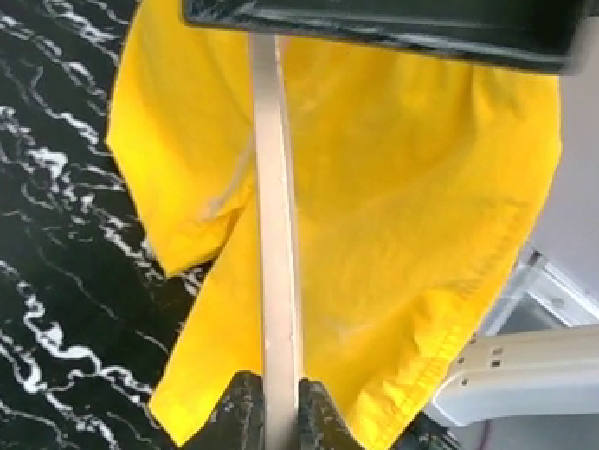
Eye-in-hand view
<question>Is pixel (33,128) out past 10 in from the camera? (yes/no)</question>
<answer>yes</answer>
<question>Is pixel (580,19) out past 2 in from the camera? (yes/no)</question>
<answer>yes</answer>
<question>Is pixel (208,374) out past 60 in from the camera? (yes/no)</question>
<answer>no</answer>
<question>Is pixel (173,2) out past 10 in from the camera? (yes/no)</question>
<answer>yes</answer>
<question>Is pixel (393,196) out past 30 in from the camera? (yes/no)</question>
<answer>no</answer>
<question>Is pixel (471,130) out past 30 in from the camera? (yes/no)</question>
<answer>no</answer>
